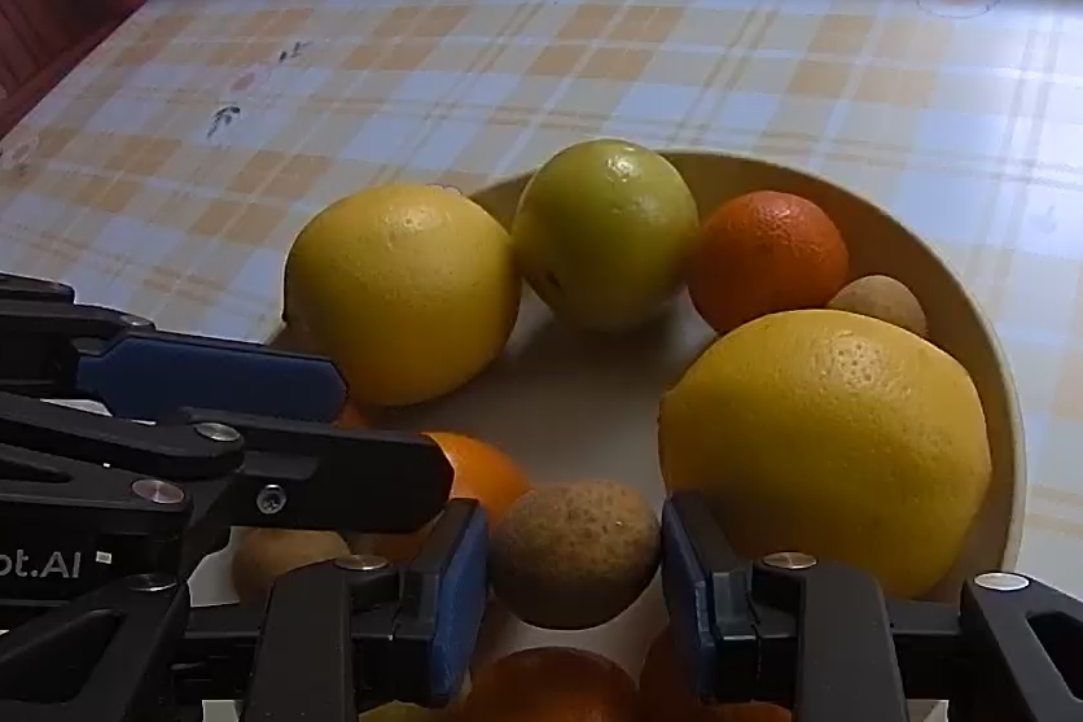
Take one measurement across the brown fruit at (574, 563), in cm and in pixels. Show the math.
Real size ≈ 2.2 cm
Edges: (574, 482), (574, 629)
Apparent size = 629 − 482 = 147 px
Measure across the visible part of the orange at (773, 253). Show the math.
Real size ≈ 3.7 cm
Edges: (688, 276), (840, 236)
Apparent size = √((840 − 688)² + (276 − 236)²) = 157 px
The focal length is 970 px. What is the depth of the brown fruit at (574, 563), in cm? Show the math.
Distance = focal length × real size / apparent size = 970 × 2.2 / 147 = 14.5 cm
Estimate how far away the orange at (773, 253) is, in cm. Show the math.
Distance = focal length × real size / apparent size = 970 × 3.7 / 157 = 22.9 cm
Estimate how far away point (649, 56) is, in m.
0.347
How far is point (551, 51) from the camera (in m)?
0.369
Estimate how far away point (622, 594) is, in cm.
13.8
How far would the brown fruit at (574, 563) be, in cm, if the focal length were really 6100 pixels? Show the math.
Distance = focal length × real size / apparent size = 6100 × 2.2 / 147 = 91.3 cm
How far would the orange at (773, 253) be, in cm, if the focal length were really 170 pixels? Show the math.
Distance = focal length × real size / apparent size = 170 × 3.7 / 157 = 4.0 cm
